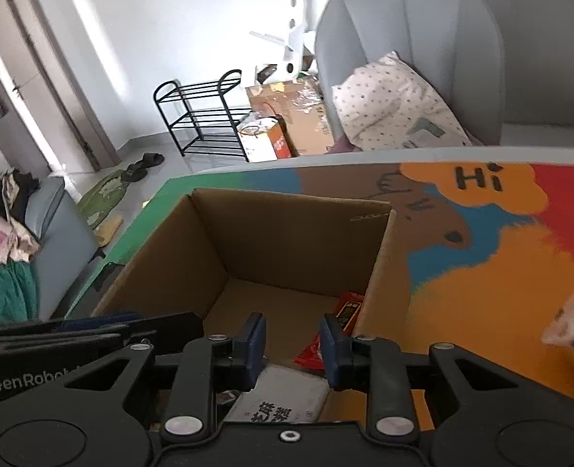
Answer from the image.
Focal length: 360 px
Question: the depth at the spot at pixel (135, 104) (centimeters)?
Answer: Around 243.0 centimeters.

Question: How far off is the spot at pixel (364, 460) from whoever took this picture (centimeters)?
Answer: Around 4.8 centimeters.

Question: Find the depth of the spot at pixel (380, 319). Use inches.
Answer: Around 6.4 inches.

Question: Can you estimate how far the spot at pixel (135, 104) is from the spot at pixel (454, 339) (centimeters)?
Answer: Around 274.4 centimeters.

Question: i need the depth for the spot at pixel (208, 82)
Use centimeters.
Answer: Around 208.0 centimeters.

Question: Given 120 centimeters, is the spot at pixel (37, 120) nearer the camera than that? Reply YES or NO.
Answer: NO.

